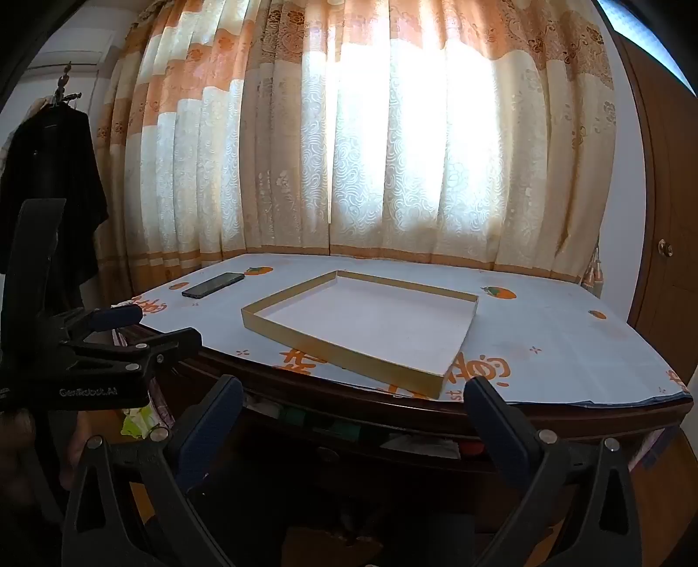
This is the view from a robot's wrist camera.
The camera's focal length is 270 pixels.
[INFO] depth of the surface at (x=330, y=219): 80 cm
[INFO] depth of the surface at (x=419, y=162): 64 cm
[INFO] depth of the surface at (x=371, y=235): 78 cm
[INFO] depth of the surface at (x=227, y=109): 69 cm
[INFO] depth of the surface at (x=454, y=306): 43 cm
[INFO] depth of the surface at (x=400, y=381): 25 cm
